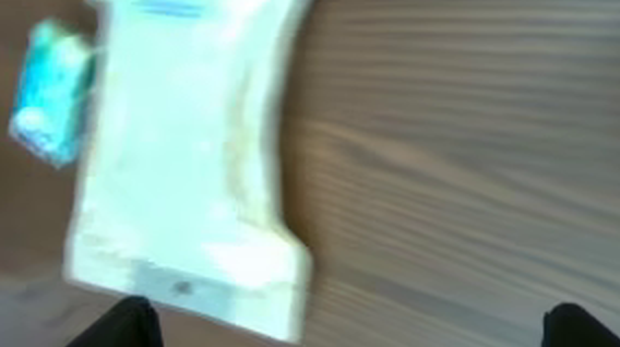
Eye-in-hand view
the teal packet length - 80mm
